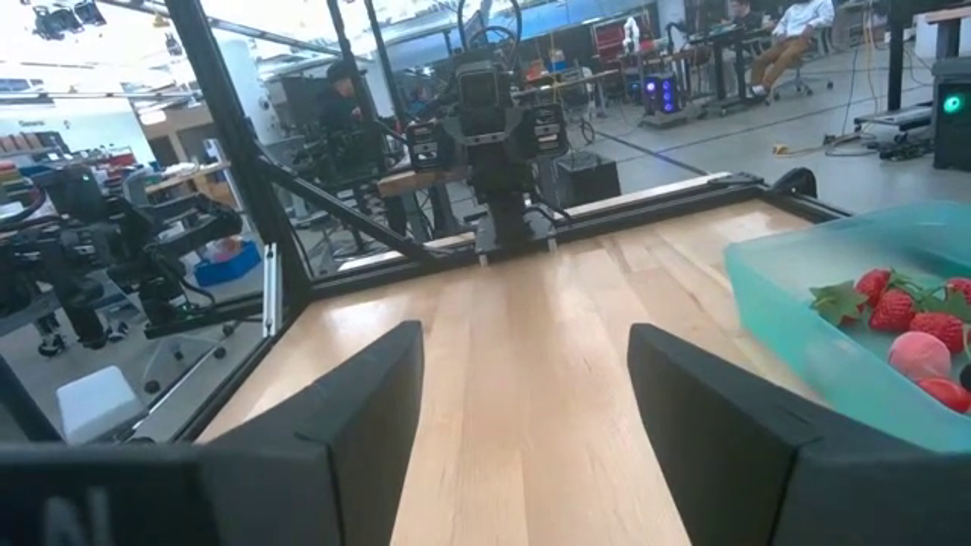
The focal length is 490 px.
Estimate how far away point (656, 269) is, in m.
0.593
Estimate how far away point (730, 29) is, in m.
4.605
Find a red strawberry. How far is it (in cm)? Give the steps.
Location: (891, 316)
Edge pixels: (885, 329), (904, 292)
Size in pixels = √((904 − 885)² + (329 − 292)²) = 42 px
Actual size ≈ 3.0 cm
Depth = focal length × actual size / size in pixels = 490 × 3.0 / 42 = 35.0 cm
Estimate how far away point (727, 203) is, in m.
0.740
